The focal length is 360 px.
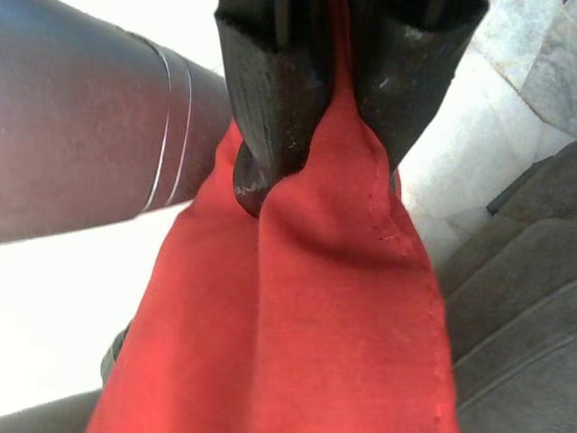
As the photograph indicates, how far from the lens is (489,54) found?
633 millimetres

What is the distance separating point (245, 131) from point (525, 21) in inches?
30.70

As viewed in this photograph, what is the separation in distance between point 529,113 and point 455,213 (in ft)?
0.736

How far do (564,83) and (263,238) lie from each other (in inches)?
31.59

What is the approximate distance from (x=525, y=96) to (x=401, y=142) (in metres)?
0.746

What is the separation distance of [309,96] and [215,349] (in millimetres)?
52

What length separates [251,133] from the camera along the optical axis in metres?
0.060

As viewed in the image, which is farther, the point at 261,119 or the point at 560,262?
the point at 560,262

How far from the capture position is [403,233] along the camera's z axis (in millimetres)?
60

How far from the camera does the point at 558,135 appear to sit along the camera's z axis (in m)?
0.653

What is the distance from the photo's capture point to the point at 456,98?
648 mm

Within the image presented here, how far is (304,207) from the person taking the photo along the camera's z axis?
6.1 cm

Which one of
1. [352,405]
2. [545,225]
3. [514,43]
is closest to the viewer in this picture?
[352,405]

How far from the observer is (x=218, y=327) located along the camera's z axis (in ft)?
0.245

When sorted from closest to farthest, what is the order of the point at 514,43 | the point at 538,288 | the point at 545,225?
1. the point at 538,288
2. the point at 545,225
3. the point at 514,43

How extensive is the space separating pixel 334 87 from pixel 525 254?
45.1 cm

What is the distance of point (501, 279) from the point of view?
0.417 meters

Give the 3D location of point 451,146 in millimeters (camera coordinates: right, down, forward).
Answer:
(302, -140, 663)

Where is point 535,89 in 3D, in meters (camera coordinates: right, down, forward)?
(0.447, -0.240, 0.641)

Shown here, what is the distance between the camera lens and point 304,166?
0.204 ft

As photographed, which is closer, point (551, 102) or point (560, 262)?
point (560, 262)

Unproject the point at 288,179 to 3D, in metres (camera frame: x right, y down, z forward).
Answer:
(0.000, -0.007, 0.063)

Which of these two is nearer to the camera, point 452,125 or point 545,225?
point 545,225
